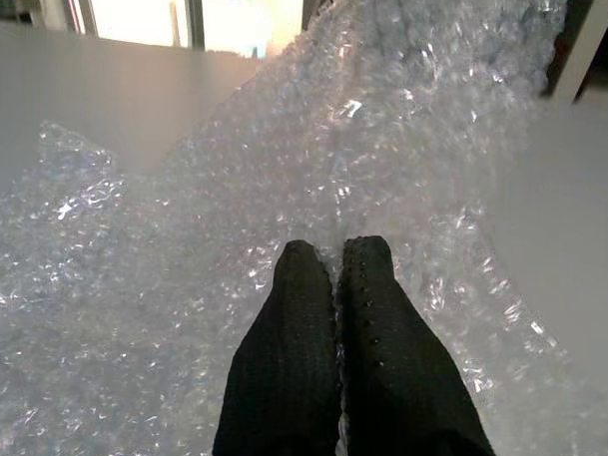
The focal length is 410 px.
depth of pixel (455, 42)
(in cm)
11.8 centimetres

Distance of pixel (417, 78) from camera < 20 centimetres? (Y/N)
Y

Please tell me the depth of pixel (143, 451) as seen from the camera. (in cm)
10.3 centimetres

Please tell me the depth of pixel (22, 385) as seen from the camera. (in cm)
11.4 centimetres

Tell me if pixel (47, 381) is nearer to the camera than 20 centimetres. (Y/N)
Y

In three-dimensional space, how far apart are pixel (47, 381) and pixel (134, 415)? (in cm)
3.0 centimetres

